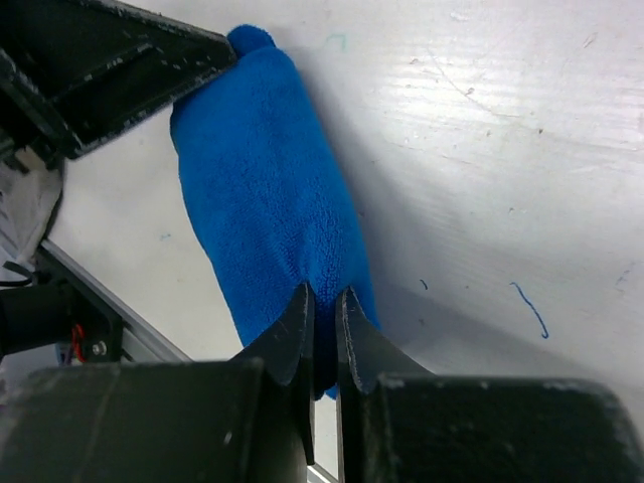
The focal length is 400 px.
The spot at x=124, y=51 or the spot at x=619, y=151, farther from camera? Answer in a sentence. The farther one is the spot at x=124, y=51.
Going by depth from the camera, is the spot at x=434, y=205 the nearer one relative to the spot at x=598, y=121? True or false? False
Relative to the camera, is the spot at x=325, y=223 farther off than the spot at x=463, y=464? True or false? True
Tell me the distance from the viewpoint to the spot at x=345, y=285. Tell me briefly. Roughly 13.4cm from the viewpoint.
How far apart, point to point, are the spot at x=325, y=223 and the spot at x=345, y=285? Tell me briefly. Around 2.5cm.
